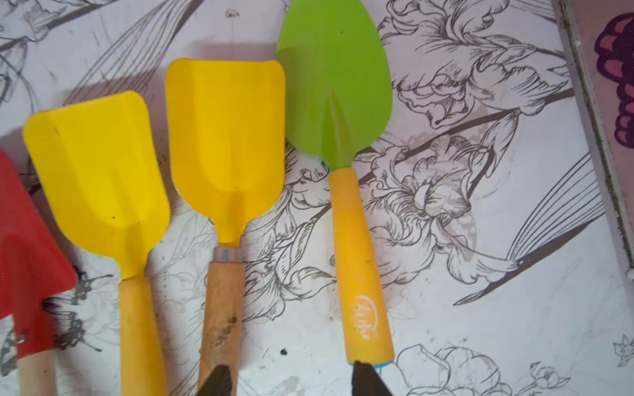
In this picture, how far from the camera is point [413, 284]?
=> Around 19.1 cm.
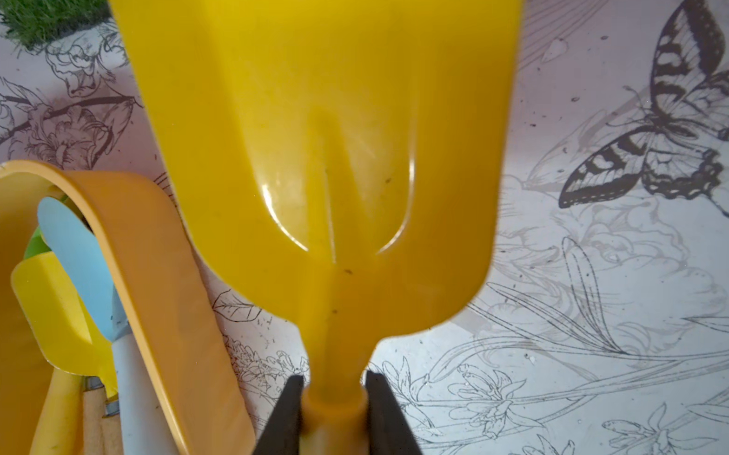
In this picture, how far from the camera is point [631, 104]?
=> Around 14.8 cm.
